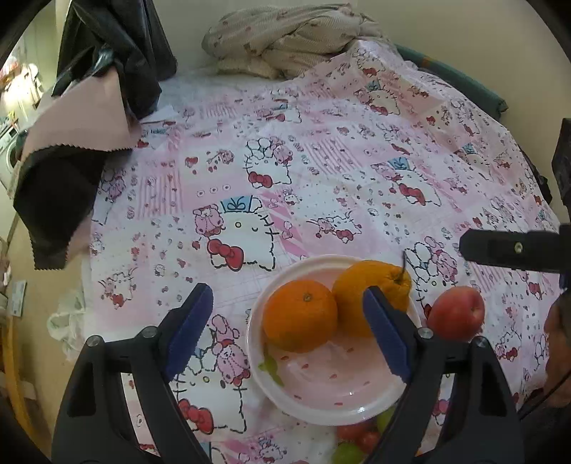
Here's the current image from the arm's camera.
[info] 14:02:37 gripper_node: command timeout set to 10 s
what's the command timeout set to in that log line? the command timeout is set to 10 s.
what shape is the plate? the plate is round.
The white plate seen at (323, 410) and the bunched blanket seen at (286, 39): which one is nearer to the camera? the white plate
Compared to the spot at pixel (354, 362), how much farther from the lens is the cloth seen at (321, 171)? 18.0 cm
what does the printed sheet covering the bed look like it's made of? some kind of fabric
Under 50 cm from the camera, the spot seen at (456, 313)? yes
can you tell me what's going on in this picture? dark gripper fingers reach over a bed with a cartoon-print sheet, where a pale plate holds an orange fruit and a yellow one, with more fruit-like items lying around it.
